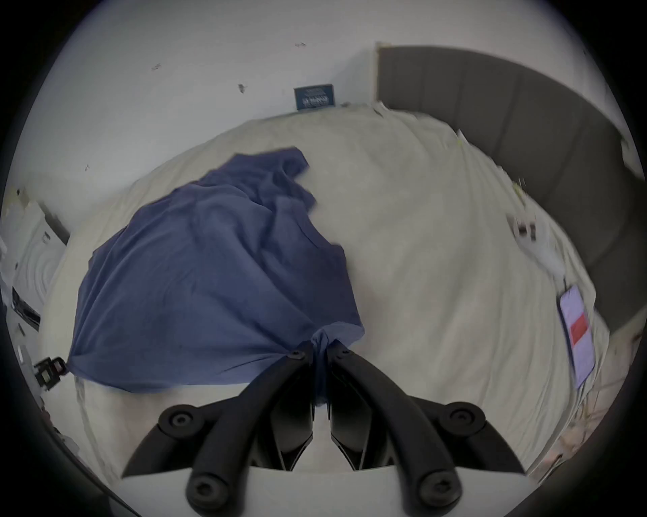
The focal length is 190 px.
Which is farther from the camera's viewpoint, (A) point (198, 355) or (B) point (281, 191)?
(B) point (281, 191)

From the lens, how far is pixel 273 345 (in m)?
0.155

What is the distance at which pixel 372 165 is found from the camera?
0.289 m

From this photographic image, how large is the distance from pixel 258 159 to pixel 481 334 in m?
0.408

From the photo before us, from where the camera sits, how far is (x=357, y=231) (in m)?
0.217

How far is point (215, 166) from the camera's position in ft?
1.202

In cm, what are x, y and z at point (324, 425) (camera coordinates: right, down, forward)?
(0.0, 13.5, 11.7)

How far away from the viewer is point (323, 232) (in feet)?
0.722

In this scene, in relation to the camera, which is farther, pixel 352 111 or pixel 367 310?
pixel 352 111

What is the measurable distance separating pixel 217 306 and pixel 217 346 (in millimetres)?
42

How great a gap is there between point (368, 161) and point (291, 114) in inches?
20.82

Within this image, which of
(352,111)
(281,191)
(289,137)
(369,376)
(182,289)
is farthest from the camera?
(352,111)

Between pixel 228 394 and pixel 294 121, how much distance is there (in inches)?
26.36

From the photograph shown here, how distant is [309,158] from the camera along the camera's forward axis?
0.321 m

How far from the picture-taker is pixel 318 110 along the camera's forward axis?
57.6 cm

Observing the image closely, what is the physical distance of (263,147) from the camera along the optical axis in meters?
0.382

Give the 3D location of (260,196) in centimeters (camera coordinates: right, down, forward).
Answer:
(-8.5, -8.5, 24.3)

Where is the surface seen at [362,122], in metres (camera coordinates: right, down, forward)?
(0.103, -0.366, 0.423)

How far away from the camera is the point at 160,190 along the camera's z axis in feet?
1.182

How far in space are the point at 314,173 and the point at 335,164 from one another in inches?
1.65

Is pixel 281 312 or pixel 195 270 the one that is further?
pixel 195 270

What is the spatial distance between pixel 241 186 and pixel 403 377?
0.311 metres

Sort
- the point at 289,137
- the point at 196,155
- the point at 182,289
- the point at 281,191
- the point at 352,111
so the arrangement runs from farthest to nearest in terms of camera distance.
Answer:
the point at 352,111 > the point at 196,155 > the point at 289,137 > the point at 281,191 > the point at 182,289
